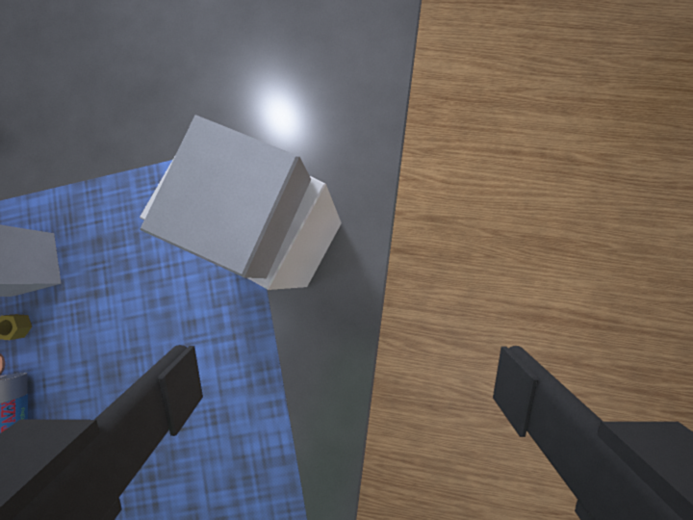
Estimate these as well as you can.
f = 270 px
- How far do the arm's fingertips sit from the block at (228, 198)? No need to be exact. Tell me briefly.
- 0.08 m away.
- For the TCP to reach the spot at pixel (219, 40), what translation is needed in the TCP frame? No need to be exact. Answer in a sentence.
- I'd say 0.12 m to the left, 0.19 m up and 0.20 m forward.
- Which is closer to the hand's fingertips, the nut or the spot at pixel (251, 409)? Answer in a sentence.
- The spot at pixel (251, 409) is the nearer one.
- Is the spot at pixel (99, 22) leftwards compared to the claw? Answer yes or no.
- Yes
- How much farther forward along the gripper's pointing direction is the spot at pixel (99, 22) than the fingertips? No need to be exact. Answer in a sentence.
- I'd say 0.22 m.
